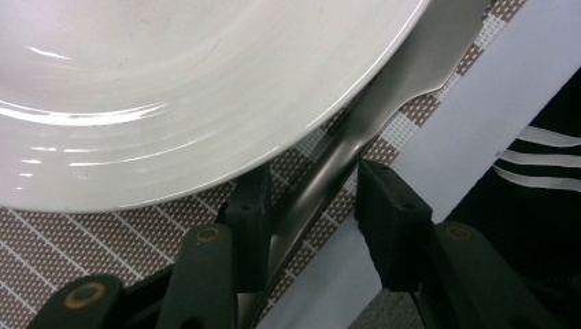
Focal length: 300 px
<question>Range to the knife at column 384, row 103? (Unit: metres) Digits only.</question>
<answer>0.106</answer>
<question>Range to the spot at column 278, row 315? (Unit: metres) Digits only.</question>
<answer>0.113</answer>
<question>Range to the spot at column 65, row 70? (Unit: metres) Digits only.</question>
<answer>0.096</answer>
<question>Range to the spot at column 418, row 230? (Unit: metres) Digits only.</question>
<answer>0.069</answer>
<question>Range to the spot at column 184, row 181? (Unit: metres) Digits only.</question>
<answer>0.075</answer>
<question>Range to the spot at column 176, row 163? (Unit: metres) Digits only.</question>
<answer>0.077</answer>
